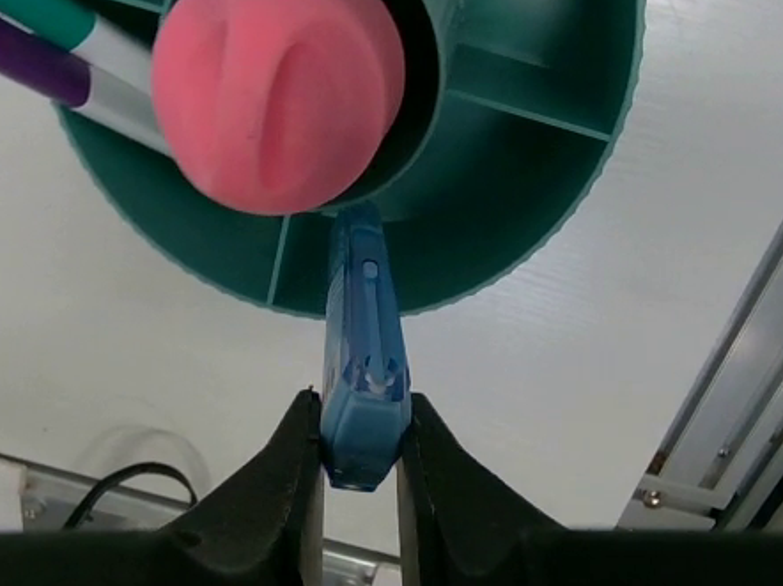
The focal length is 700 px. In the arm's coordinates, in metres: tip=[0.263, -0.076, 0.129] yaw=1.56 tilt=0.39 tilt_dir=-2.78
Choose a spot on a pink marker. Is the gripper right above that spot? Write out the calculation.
Pink marker: at (279, 85)
Going straight down, the gripper lands at: (401, 257)
Gap right in the picture ≈ -0.010 m
Gap up in the picture ≈ 0.068 m
Picture right, in the arm's axes = (cos(yaw), sin(yaw)) = (cos(1.56), sin(1.56)) = (0.011, 1.000)
Picture up, in the arm's axes = (-sin(yaw), cos(yaw)) = (-1.000, 0.011)
Move = gap right × picture right + gap up × picture up = -0.010 × (0.011, 1.000) + 0.068 × (-1.000, 0.011) = (-0.068, -0.009) m
Target = tip + move = (0.263, -0.076) + (-0.068, -0.009) = (0.195, -0.085) m
Distance to move = √((-0.068)² + (-0.009)²) = 0.069 m
Lined up (within 0.02 m)? 0.069 ≥ 0.02, so no
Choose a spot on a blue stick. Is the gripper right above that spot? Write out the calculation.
Blue stick: at (365, 335)
Going straight down, the gripper lands at: (401, 257)
Gap right in the picture ≈ 0.004 m
Gap up in the picture ≈ 0.026 m (measured in the arm's xy plane; from this camera angle, the point appears below the landing spot)
Picture right, in the arm's axes = (cos(yaw), sin(yaw)) = (cos(1.56), sin(1.56)) = (0.011, 1.000)
Picture up, in the arm's axes = (-sin(yaw), cos(yaw)) = (-1.000, 0.011)
Move = gap right × picture right + gap up × picture up = 0.004 × (0.011, 1.000) + 0.026 × (-1.000, 0.011) = (-0.026, 0.004) m
Target = tip + move = (0.263, -0.076) + (-0.026, 0.004) = (0.237, -0.072) m
Distance to move = √((-0.026)² + 0.004²) = 0.026 m
Lined up (within 0.02 m)? 0.026 ≥ 0.02, so no
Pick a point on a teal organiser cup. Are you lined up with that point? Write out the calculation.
Teal organiser cup: at (541, 100)
Going straight down, the gripper lands at: (401, 257)
Gap right in the picture ≈ 0.037 m
Gap up in the picture ≈ 0.050 m
Picture right, in the arm's axes = (cos(yaw), sin(yaw)) = (cos(1.56), sin(1.56)) = (0.011, 1.000)
Picture up, in the arm's axes = (-sin(yaw), cos(yaw)) = (-1.000, 0.011)
Move = gap right × picture right + gap up × picture up = 0.037 × (0.011, 1.000) + 0.050 × (-1.000, 0.011) = (-0.050, 0.038) m
Target = tip + move = (0.263, -0.076) + (-0.050, 0.038) = (0.213, -0.038) m
Distance to move = √((-0.050)² + 0.038²) = 0.063 m
Lined up (within 0.02 m)? 0.063 ≥ 0.02, so no
